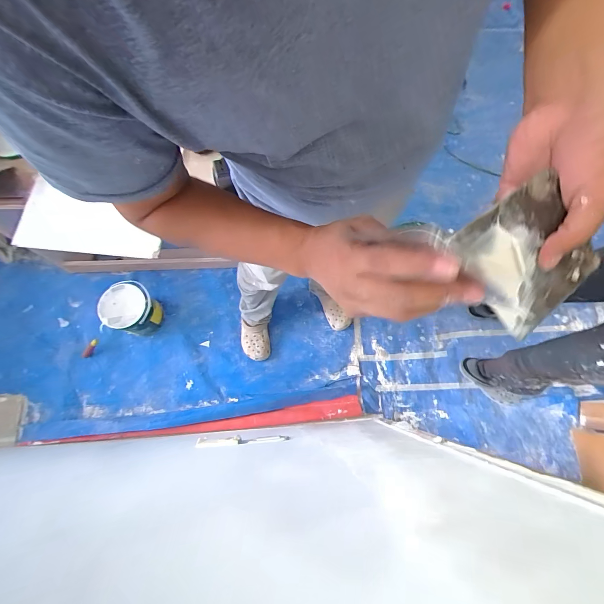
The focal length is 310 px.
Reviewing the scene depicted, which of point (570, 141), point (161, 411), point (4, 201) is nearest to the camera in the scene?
point (570, 141)

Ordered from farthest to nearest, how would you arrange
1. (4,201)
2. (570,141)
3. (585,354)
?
1. (4,201)
2. (585,354)
3. (570,141)

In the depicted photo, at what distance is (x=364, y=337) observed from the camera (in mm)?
1358

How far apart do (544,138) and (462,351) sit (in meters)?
1.255

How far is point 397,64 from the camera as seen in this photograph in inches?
9.90

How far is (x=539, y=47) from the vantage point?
0.255 m

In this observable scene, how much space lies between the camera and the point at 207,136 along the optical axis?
28.9 cm

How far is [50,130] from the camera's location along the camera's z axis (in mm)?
227

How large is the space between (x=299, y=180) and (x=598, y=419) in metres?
1.574

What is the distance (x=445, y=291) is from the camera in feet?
0.742

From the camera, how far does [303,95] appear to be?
251mm

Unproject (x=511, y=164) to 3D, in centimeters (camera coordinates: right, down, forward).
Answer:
(17.9, -11.8, 27.0)

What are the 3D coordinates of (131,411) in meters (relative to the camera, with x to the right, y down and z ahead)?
(-0.681, 0.439, 1.257)

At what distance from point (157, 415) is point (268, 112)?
1.254m

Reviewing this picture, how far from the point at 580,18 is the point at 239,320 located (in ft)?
4.231

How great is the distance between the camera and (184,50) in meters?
0.199

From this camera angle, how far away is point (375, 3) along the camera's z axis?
207 mm

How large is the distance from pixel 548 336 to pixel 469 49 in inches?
58.12

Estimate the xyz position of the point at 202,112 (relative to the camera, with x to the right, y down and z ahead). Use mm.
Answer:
(-79, -150, 249)

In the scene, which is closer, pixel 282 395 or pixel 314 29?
pixel 314 29

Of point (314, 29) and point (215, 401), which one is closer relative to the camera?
point (314, 29)

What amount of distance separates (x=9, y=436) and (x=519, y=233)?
1563 millimetres

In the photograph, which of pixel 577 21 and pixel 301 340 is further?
pixel 301 340
